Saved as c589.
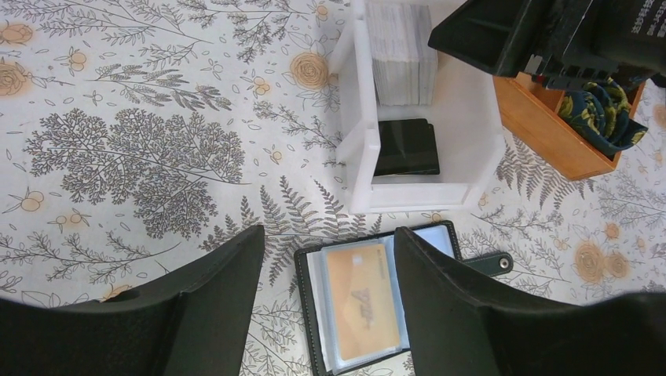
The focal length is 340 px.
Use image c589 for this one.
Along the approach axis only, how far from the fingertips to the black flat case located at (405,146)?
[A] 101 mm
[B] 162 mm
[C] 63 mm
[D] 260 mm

B

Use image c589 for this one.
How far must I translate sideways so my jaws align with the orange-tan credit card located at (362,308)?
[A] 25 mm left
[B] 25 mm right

B

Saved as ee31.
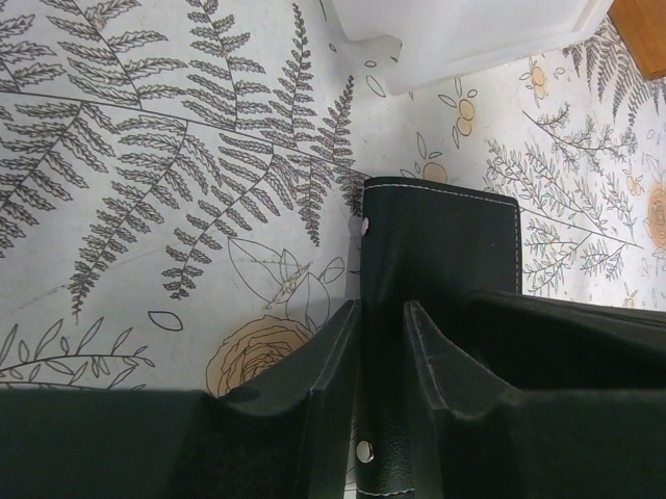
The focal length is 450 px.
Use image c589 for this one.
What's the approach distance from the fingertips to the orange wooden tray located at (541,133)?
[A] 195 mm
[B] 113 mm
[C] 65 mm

A

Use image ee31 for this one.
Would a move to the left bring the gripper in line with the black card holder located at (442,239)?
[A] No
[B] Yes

A

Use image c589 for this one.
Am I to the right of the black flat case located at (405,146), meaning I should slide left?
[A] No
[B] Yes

A

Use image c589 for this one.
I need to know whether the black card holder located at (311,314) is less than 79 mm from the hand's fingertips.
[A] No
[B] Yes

A

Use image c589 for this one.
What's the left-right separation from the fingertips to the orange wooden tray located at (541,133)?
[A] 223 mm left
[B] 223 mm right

B

